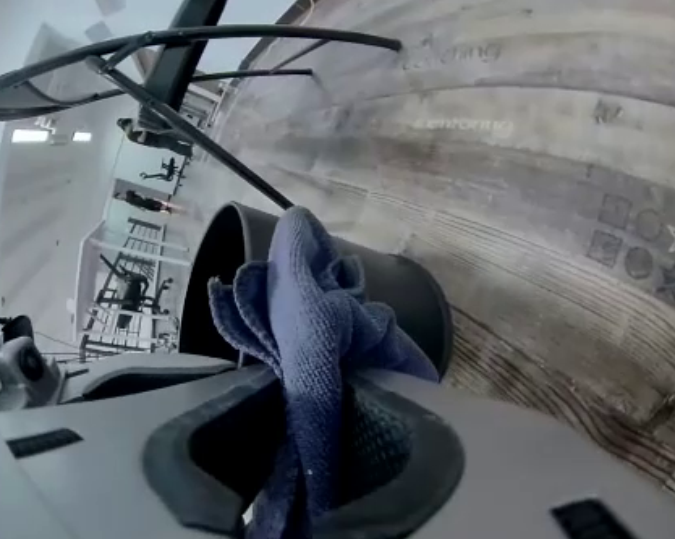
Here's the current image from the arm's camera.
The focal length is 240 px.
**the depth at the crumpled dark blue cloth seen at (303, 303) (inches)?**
Approximately 3.2in.

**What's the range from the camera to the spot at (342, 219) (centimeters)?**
Approximately 47.3cm.

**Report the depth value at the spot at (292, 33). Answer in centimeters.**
Approximately 30.5cm.

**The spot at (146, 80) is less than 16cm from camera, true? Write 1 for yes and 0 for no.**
0

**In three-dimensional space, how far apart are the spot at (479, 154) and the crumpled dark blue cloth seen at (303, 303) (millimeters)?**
Approximately 330mm.

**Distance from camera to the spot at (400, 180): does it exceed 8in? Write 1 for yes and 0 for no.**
1

